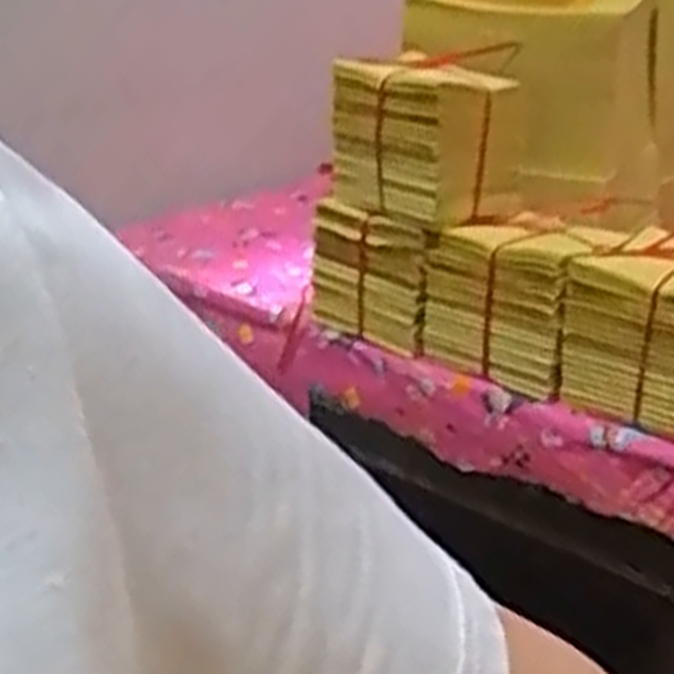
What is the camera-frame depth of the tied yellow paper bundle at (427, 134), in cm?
124.3
